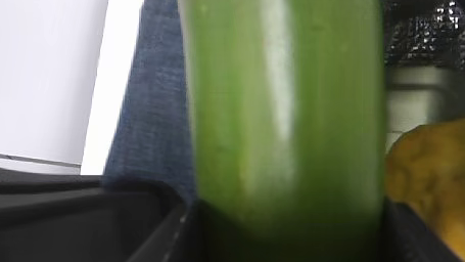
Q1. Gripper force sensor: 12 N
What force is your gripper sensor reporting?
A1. 12 N

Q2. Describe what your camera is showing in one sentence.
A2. A blurry, glossy green cylindrical object fills the middle of the view close to the dark gripper, with dark blue fabric and a white surface to the left and a yellow-orange object at the right.

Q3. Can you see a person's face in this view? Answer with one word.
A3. No

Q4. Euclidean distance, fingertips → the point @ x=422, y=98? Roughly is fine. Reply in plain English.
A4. Something like 6 in.

